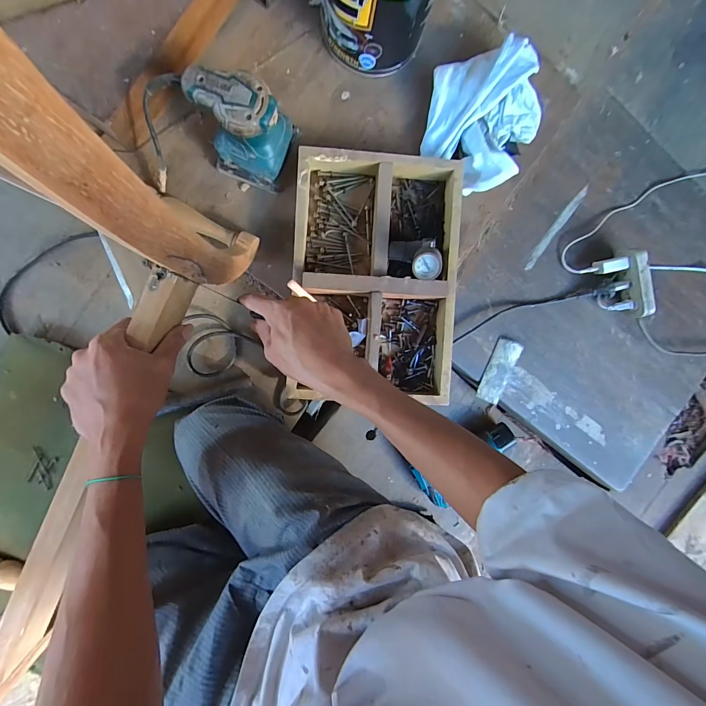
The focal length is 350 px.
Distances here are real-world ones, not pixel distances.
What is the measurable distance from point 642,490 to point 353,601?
0.70 metres

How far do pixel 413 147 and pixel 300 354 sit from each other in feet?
1.49

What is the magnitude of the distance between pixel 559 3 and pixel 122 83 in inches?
28.27

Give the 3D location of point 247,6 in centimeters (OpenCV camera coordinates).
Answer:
(-16.7, -54.9, 54.9)

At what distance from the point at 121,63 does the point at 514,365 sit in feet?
2.48

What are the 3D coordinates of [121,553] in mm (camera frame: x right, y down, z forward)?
(-177, 154, 265)

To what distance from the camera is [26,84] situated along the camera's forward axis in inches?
5.68

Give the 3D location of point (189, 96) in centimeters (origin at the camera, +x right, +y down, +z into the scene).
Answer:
(-20.7, -32.5, 43.7)

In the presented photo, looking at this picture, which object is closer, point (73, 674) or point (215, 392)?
point (73, 674)

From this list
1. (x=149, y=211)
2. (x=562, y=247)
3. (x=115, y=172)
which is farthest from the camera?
(x=562, y=247)

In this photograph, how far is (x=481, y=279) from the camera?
0.62m

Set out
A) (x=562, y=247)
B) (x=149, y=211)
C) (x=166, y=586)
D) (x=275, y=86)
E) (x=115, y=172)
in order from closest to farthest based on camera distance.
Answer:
(x=115, y=172)
(x=149, y=211)
(x=166, y=586)
(x=275, y=86)
(x=562, y=247)

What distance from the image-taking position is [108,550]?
25.8 centimetres

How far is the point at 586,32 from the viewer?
606mm

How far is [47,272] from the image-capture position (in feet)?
1.81

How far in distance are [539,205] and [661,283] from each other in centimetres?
28.6

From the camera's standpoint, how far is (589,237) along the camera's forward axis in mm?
644

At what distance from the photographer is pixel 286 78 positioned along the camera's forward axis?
0.56 m

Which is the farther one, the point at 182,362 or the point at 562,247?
the point at 562,247

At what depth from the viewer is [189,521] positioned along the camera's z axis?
1.875 ft

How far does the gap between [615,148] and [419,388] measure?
58.0 centimetres

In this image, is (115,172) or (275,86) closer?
(115,172)

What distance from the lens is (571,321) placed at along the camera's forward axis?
0.64 meters
